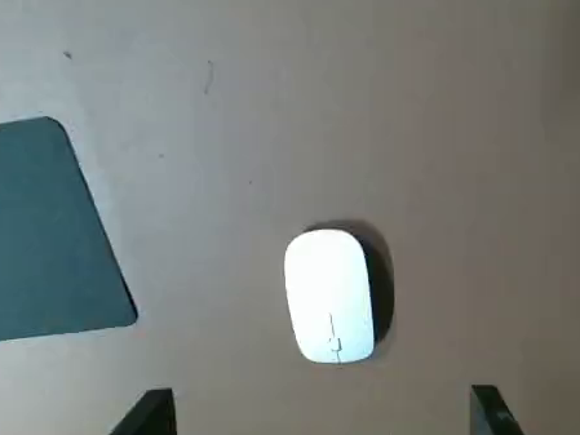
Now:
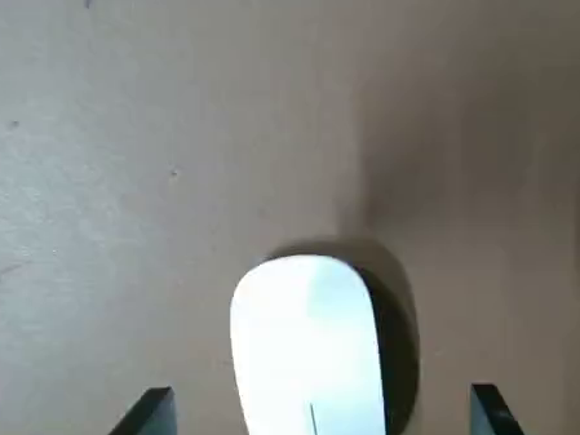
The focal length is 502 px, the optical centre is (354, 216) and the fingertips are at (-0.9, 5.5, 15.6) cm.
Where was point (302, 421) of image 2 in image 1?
[325, 324]
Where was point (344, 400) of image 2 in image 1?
[349, 314]
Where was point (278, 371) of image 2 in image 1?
[311, 295]
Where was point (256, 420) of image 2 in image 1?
[298, 323]
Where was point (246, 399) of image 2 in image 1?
[292, 310]
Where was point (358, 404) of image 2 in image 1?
[357, 316]
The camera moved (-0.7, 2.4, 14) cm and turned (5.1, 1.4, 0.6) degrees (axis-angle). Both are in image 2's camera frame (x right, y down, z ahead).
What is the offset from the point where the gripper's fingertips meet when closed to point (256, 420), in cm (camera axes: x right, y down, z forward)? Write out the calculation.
Match in image 1: (298, 323)
Lens distortion: small
Without the rotation = (298, 323) rotated by (-5.1, -1.4, -0.6) degrees = (285, 372)
Parallax in y = 372 - 420 = -48 px
Pixels from centre = 372 - 216 = 156 px
Depth = (focal length * move down - pixels from centre * move ahead) / parallax = (502 * 2.4 - 156 * 14) / (-48) = (1204.8 - 2184) / (-48) = -979.2 / (-48) = 20.4 cm
Right of the camera = (x - centre x) * depth / focal length = (256 - 354) * 20.4 / 502 = -4.0 cm
Down from the camera = (y - centre y) * depth / focal length = (420 - 216) * 20.4 / 502 = 8.3 cm
Offset = (right, down, depth) - fingertips = (-4.0, 8.3, 20.4) - (-0.9, 5.5, 15.6) = (-3.1, 2.8, 4.8) cm
Between the fingers? no
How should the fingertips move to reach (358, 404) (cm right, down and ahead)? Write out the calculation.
Match in image 1: (357, 316)
Lens distortion: small
Without the rotation = (357, 316) rotated by (-5.1, -1.4, -0.6) degrees = (346, 363)
Parallax in y = 363 - 404 = -41 px
Pixels from centre = 363 - 216 = 147 px
Depth = (focal length * move down - pixels from centre * move ahead) / parallax = (502 * 2.4 - 147 * 14) / (-41) = (1204.8 - 2058) / (-41) = -853.2 / (-41) = 20.8 cm
Right of the camera = (x - centre x) * depth / focal length = (358 - 354) * 20.8 / 502 = 0.2 cm
Down from the camera = (y - centre y) * depth / focal length = (404 - 216) * 20.8 / 502 = 7.8 cm
Offset = (right, down, depth) - fingertips = (0.2, 7.8, 20.8) - (-0.9, 5.5, 15.6) = (1.1, 2.3, 5.2) cm
Between the fingers? no
